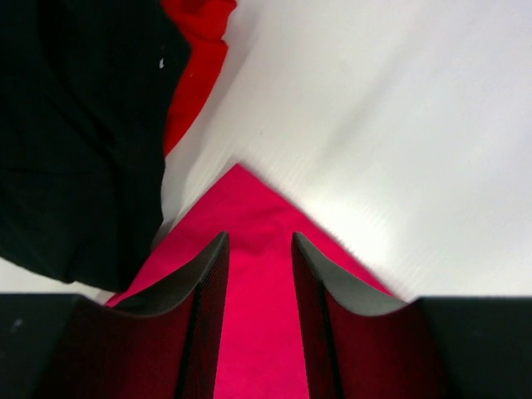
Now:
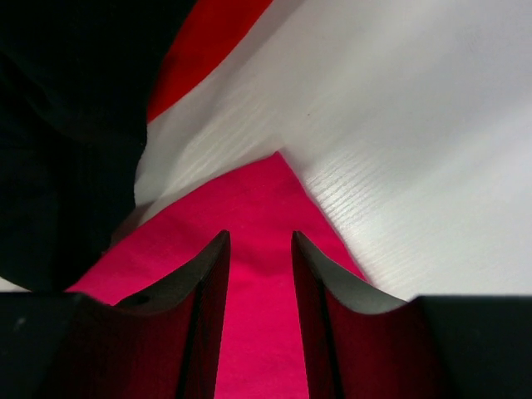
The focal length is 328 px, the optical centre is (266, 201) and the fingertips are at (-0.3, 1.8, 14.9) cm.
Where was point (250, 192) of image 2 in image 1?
[230, 195]
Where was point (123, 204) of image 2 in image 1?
[155, 218]
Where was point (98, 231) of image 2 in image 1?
[142, 241]
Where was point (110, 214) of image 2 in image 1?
[148, 226]
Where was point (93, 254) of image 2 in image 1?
[140, 261]
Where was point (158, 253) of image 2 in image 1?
[177, 259]
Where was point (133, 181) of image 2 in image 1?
[160, 202]
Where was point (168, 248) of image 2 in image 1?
[183, 254]
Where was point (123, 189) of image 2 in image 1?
[154, 205]
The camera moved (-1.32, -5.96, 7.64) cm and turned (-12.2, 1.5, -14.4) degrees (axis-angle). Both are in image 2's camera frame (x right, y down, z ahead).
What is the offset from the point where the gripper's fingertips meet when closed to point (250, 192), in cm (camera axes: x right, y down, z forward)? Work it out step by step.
In image 1: (230, 195)
Lens distortion: small
With the camera's turn undone = (230, 195) rotated by (12.2, -1.5, 14.4) degrees = (232, 114)
Parallax in y = 114 - 192 = -78 px
Pixels from centre = 114 - 201 = -87 px
Depth = (focal length * move down - pixels from centre * move ahead) / parallax = (328 * (-5.96) - (-87) * 7.64) / (-78) = (-1954.88 - (-664.68)) / (-78) = -1290.2 / (-78) = 16.5 cm
Right of the camera = (x - centre x) * depth / focal length = (250 - 266) * 16.5 / 328 = -0.8 cm
Down from the camera = (y - centre y) * depth / focal length = (192 - 201) * 16.5 / 328 = -0.5 cm
From the fingertips = (right, down, depth) - fingertips = (-0.8, -0.5, 16.5) - (-0.3, 1.8, 14.9) = (-0.5, -2.3, 1.6) cm
Between the fingers? no
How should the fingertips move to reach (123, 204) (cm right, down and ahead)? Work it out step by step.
In image 1: (155, 218)
Lens distortion: small
With the camera's turn undone = (155, 218) rotated by (12.2, -1.5, 14.4) degrees = (151, 118)
Parallax in y = 118 - 204 = -86 px
Pixels from centre = 118 - 201 = -83 px
Depth = (focal length * move down - pixels from centre * move ahead) / parallax = (328 * (-5.96) - (-83) * 7.64) / (-86) = (-1954.88 - (-634.12)) / (-86) = -1320.76 / (-86) = 15.4 cm
Right of the camera = (x - centre x) * depth / focal length = (123 - 266) * 15.4 / 328 = -6.7 cm
Down from the camera = (y - centre y) * depth / focal length = (204 - 201) * 15.4 / 328 = 0.1 cm
From the fingertips = (right, down, depth) - fingertips = (-6.7, 0.1, 15.4) - (-0.3, 1.8, 14.9) = (-6.4, -1.7, 0.5) cm
Between the fingers? no
